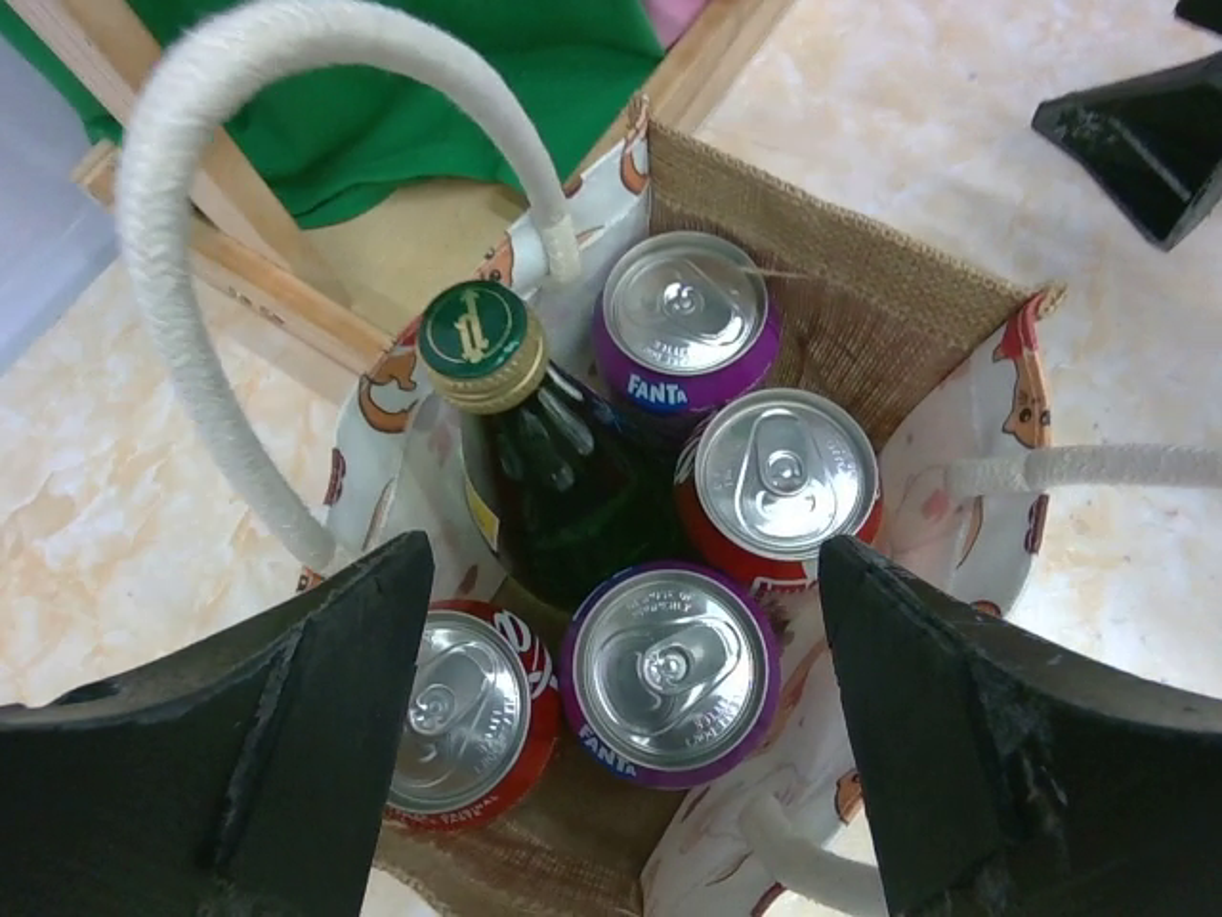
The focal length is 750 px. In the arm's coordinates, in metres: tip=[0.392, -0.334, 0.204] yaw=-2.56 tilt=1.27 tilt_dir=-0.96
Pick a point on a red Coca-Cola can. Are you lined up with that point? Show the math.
Red Coca-Cola can: pixel (778, 472)
Where the gripper would land if lowered straight down: (656, 621)
Gap right in the image ≈ 0.038 m
Gap up in the image ≈ 0.043 m
Image right, in the arm's axes = (cos(yaw), sin(yaw)) = (cos(-2.56), sin(-2.56)) = (-0.836, -0.549)
Image up, in the arm's axes = (-sin(yaw), cos(yaw)) = (0.549, -0.836)
Move = gap right × image right + gap up × image up = 0.038 × (-0.836, -0.549) + 0.043 × (0.549, -0.836) = (-0.008, -0.057) m
Goal = tip + move = (0.392, -0.334) + (-0.008, -0.057) = (0.384, -0.391) m
Distance to move = √((-0.008)² + (-0.057)²) = 0.058 m
Lined up (within 0.02 m)? 0.058 ≥ 0.02, so no
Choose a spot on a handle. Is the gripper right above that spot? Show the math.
Handle: pixel (260, 42)
Where the gripper would land if lowered straight down: (656, 621)
Gap right in the image ≈ -0.042 m
Gap up in the image ≈ 0.054 m
Image right, in the arm's axes = (cos(yaw), sin(yaw)) = (cos(-2.56), sin(-2.56)) = (-0.836, -0.549)
Image up, in the arm's axes = (-sin(yaw), cos(yaw)) = (0.549, -0.836)
Move = gap right × image right + gap up × image up = -0.042 × (-0.836, -0.549) + 0.054 × (0.549, -0.836) = (0.065, -0.022) m
Goal = tip + move = (0.392, -0.334) + (0.065, -0.022) = (0.457, -0.356) m
Distance to move = √(0.065² + (-0.022)²) = 0.069 m
Lined up (within 0.02 m)? 0.069 ≥ 0.02, so no
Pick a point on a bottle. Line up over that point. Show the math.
Bottle: pixel (569, 505)
Where the gripper would land if lowered straight down: (656, 621)
Gap right in the image ≈ -0.024 m
Gap up in the image ≈ 0.034 m
Image right, in the arm's axes = (cos(yaw), sin(yaw)) = (cos(-2.56), sin(-2.56)) = (-0.836, -0.549)
Image up, in the arm's axes = (-sin(yaw), cos(yaw)) = (0.549, -0.836)
Move = gap right × image right + gap up × image up = -0.024 × (-0.836, -0.549) + 0.034 × (0.549, -0.836) = (0.039, -0.015) m
Goal = tip + move = (0.392, -0.334) + (0.039, -0.015) = (0.431, -0.349) m
Distance to move = √(0.039² + (-0.015)²) = 0.042 m
Lined up before the move (within 0.02 m)? 0.042 ≥ 0.02, so no
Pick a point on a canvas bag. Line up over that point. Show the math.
Canvas bag: pixel (902, 333)
Where the gripper would land if lowered straight down: (656, 621)
Gap right in the image ≈ 0.077 m
Gap up in the image ≈ 0.082 m
Image right, in the arm's axes = (cos(yaw), sin(yaw)) = (cos(-2.56), sin(-2.56)) = (-0.836, -0.549)
Image up, in the arm's axes = (-sin(yaw), cos(yaw)) = (0.549, -0.836)
Move = gap right × image right + gap up × image up = 0.077 × (-0.836, -0.549) + 0.082 × (0.549, -0.836) = (-0.019, -0.111) m
Goal = tip + move = (0.392, -0.334) + (-0.019, -0.111) = (0.373, -0.445) m
Distance to move = √((-0.019)² + (-0.111)²) = 0.113 m
Lined up before the move (within 0.02 m)? 0.113 ≥ 0.02, so no
